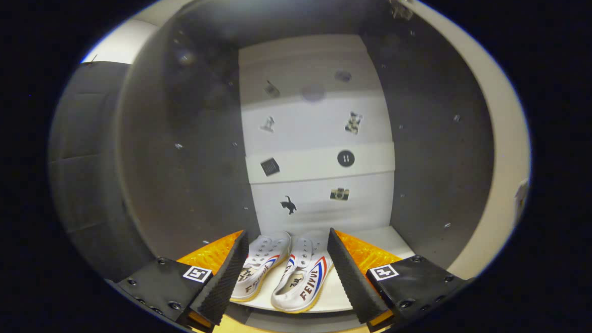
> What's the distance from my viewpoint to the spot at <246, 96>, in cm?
34.6
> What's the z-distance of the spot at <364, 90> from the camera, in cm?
31.4
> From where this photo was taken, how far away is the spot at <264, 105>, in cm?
34.3
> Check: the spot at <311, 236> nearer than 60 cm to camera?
yes
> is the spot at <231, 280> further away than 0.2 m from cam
no
